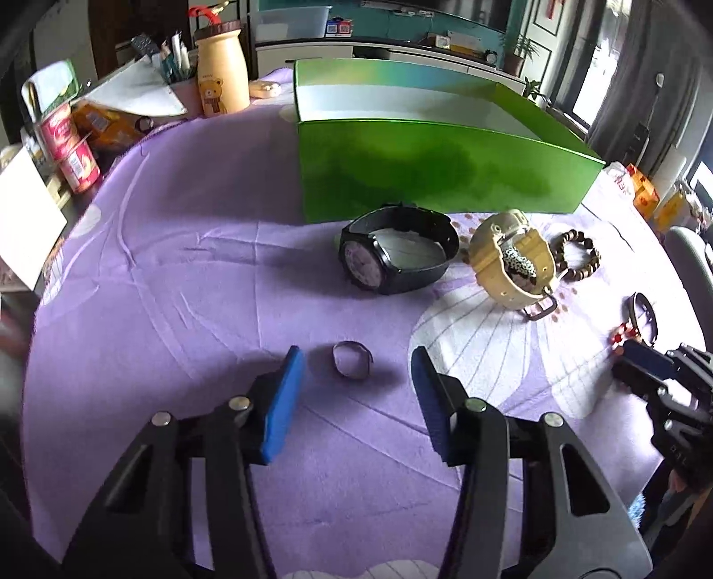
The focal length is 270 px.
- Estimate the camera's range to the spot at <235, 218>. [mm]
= 175
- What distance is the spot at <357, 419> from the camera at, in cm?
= 11.3
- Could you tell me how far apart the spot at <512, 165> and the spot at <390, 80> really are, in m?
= 0.205
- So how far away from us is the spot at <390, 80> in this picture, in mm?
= 263
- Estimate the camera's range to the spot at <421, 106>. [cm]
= 29.9
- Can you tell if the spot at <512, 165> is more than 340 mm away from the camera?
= no
